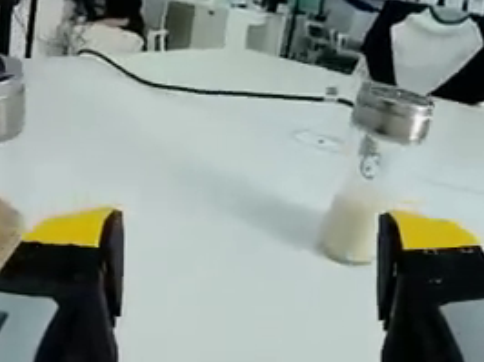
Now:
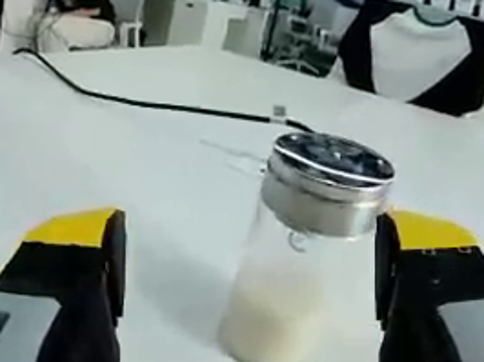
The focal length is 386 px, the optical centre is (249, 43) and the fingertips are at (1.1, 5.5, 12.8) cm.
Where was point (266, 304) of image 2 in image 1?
[359, 203]
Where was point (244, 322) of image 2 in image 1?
[340, 223]
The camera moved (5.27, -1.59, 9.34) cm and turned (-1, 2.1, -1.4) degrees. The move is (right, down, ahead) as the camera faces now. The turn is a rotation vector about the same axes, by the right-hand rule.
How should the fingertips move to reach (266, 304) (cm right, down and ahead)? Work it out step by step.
Match in image 1: (359, 203)
Lens distortion: too large to triangulate
Depth by eye ≈ 14.6 cm
Right of the camera ≈ 0.8 cm
Down from the camera ≈ 11.9 cm
Offset = (right, down, depth) − fingertips = (0.8, 11.9, 14.6) − (1.1, 5.5, 12.8) = (-0.3, 6.4, 1.8) cm
Is that point where the fingertips would close? no
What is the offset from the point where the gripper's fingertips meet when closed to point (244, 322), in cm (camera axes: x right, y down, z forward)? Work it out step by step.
Match in image 1: (340, 223)
Lens distortion: too large to triangulate
Depth by eye ≈ 15.2 cm
Right of the camera ≈ -0.2 cm
Down from the camera ≈ 13.7 cm
Offset = (right, down, depth) − fingertips = (-0.2, 13.7, 15.2) − (1.1, 5.5, 12.8) = (-1.3, 8.2, 2.4) cm
Is that point where the fingertips would close? no
